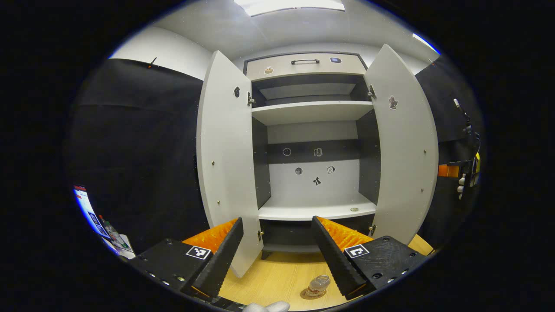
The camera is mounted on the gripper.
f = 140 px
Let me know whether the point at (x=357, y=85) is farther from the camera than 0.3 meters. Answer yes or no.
Yes.
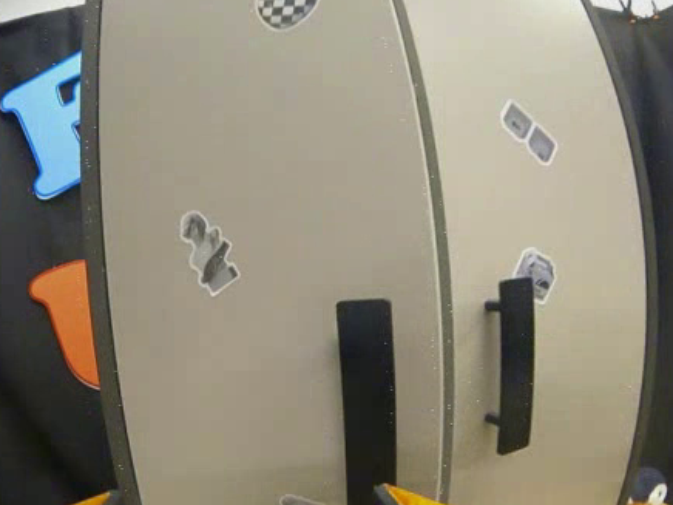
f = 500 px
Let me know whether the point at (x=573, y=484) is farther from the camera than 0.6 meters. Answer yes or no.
No.
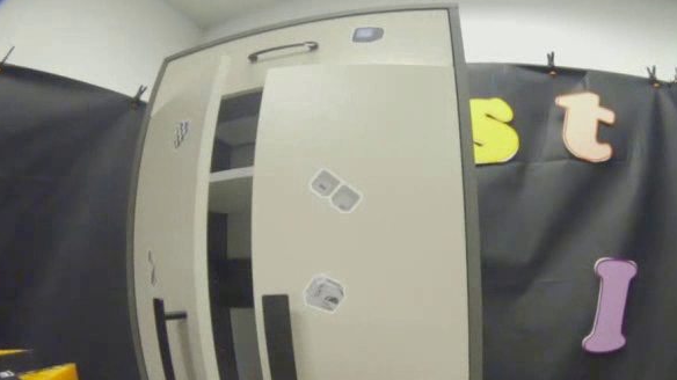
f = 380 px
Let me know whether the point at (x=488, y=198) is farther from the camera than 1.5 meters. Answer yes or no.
No.
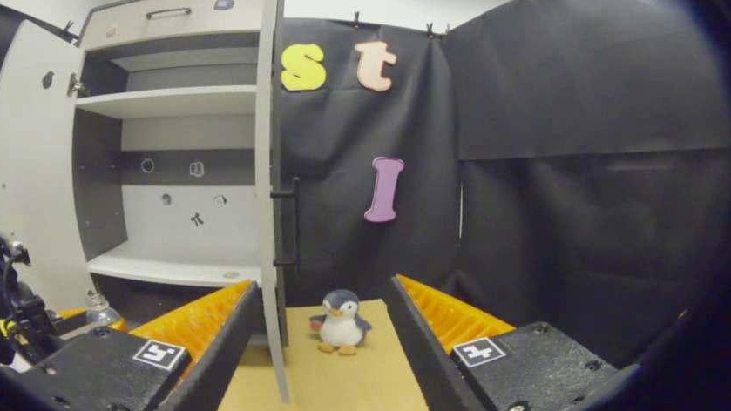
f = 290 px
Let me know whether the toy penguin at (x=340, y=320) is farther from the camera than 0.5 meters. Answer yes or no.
Yes.
